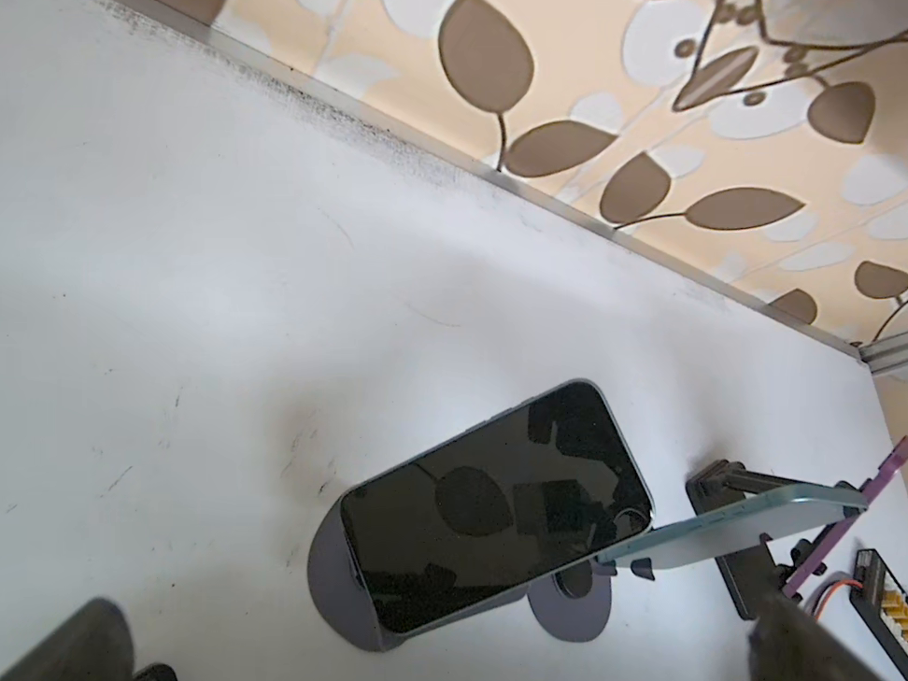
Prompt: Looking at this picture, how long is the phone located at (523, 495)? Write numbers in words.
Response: one hundred forty-six millimetres

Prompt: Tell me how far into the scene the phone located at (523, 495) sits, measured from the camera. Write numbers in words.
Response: two hundred ninety-seven millimetres

